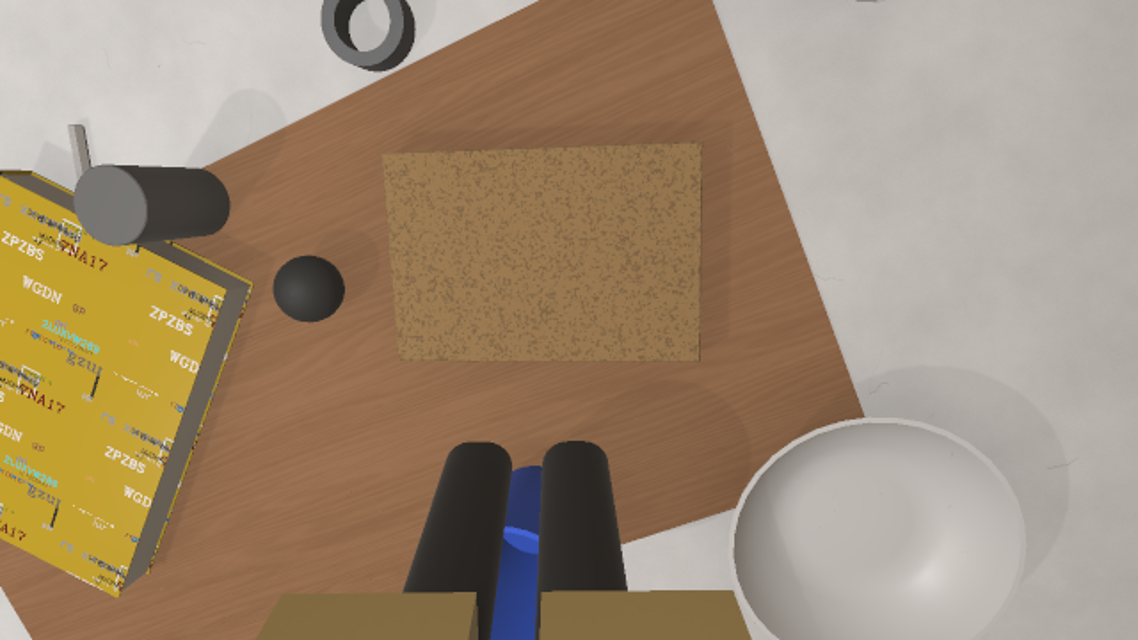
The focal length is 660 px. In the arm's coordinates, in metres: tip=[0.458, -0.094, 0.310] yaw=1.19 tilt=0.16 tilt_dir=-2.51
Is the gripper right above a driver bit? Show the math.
Driver bit: pixel (79, 148)
Going straight down, the gripper lands at: (606, 281)
Gap right in the image ≈ -0.328 m
Gap up in the image ≈ 0.073 m
Image right, in the arm's axes = (cos(yaw), sin(yaw)) = (cos(1.19), sin(1.19)) = (0.372, 0.928)
Image up, in the arm's axes = (-sin(yaw), cos(yaw)) = (-0.928, 0.372)
Move = gap right · image right + gap up · image up = -0.328 · (0.372, 0.928) + 0.073 · (-0.928, 0.372) = (-0.190, -0.277) m
Target = tip + move = (0.458, -0.094) + (-0.190, -0.277) = (0.268, -0.371) m
Length of the move = √((-0.190)² + (-0.277)²) = 0.336 m
Lined up (within 0.02 m)? 0.336 ≥ 0.02, so no
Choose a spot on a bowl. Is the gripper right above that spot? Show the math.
Bowl: pixel (877, 536)
Going straight down, the gripper lands at: (606, 281)
Gap right in the image ≈ 0.165 m
Gap up in the image ≈ -0.154 m
Image right, in the arm's axes = (cos(yaw), sin(yaw)) = (cos(1.19), sin(1.19)) = (0.372, 0.928)
Image up, in the arm's axes = (-sin(yaw), cos(yaw)) = (-0.928, 0.372)
Move = gap right · image right + gap up · image up = 0.165 · (0.372, 0.928) + (-0.154) · (-0.928, 0.372) = (0.204, 0.096) m
Target = tip + move = (0.458, -0.094) + (0.204, 0.096) = (0.662, 0.002) m
Length of the move = √(0.204² + 0.096²) = 0.225 m
Lined up (within 0.02 m)? 0.225 ≥ 0.02, so no
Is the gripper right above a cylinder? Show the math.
Cylinder: pixel (150, 203)
Going straight down, the gripper lands at: (606, 281)
Gap right in the image ≈ -0.235 m
Gap up in the image ≈ 0.043 m
Image right, in the arm's axes = (cos(yaw), sin(yaw)) = (cos(1.19), sin(1.19)) = (0.372, 0.928)
Image up, in the arm's axes = (-sin(yaw), cos(yaw)) = (-0.928, 0.372)
Move = gap right · image right + gap up · image up = -0.235 · (0.372, 0.928) + 0.043 · (-0.928, 0.372) = (-0.127, -0.202) m
Target = tip + move = (0.458, -0.094) + (-0.127, -0.202) = (0.331, -0.296) m
Length of the move = √((-0.127)² + (-0.202)²) = 0.239 m
Lined up (within 0.02 m)? 0.239 ≥ 0.02, so no
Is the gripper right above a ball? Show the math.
Ball: pixel (308, 288)
Going straight down, the gripper lands at: (606, 281)
Gap right in the image ≈ -0.168 m
Gap up in the image ≈ -0.005 m
Image right, in the arm's axes = (cos(yaw), sin(yaw)) = (cos(1.19), sin(1.19)) = (0.372, 0.928)
Image up, in the arm's axes = (-sin(yaw), cos(yaw)) = (-0.928, 0.372)
Move = gap right · image right + gap up · image up = -0.168 · (0.372, 0.928) + (-0.005) · (-0.928, 0.372) = (-0.058, -0.158) m
Target = tip + move = (0.458, -0.094) + (-0.058, -0.158) = (0.400, -0.252) m
Length of the move = √((-0.058)² + (-0.158)²) = 0.168 m
Lined up (within 0.02 m)? 0.168 ≥ 0.02, so no
